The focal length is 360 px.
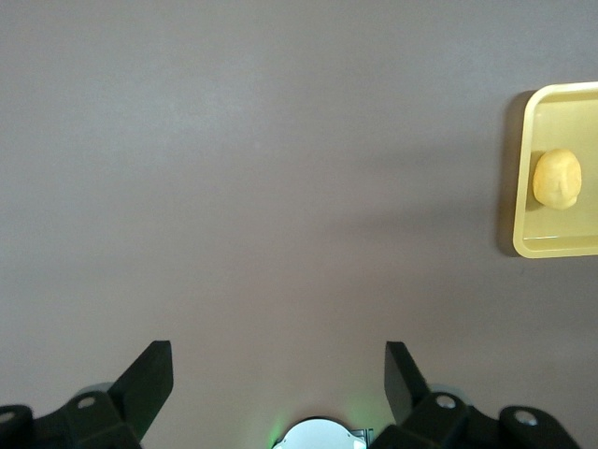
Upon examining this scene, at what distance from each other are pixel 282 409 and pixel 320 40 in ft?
2.125

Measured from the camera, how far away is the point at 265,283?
0.628m

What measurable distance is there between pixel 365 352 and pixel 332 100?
1.435 feet

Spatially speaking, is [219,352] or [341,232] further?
[219,352]

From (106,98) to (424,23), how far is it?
491 mm

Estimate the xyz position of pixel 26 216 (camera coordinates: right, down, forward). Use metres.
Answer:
(-0.469, -0.020, 0.611)

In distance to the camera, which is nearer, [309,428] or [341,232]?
[341,232]

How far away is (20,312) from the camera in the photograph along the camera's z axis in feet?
2.166

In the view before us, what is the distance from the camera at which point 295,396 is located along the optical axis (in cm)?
68.5

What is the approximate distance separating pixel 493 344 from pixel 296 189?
448mm

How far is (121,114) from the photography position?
1.847 ft

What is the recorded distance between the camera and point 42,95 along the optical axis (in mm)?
559

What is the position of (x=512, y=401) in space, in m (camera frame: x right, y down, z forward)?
(0.394, 0.324, 0.671)

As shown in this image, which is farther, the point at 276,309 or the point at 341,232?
the point at 276,309

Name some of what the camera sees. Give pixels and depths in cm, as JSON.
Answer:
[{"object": "potato", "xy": [558, 179], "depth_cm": 52.3}]

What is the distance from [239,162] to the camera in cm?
57.6

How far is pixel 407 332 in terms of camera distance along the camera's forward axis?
643mm

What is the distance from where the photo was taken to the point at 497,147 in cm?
55.6
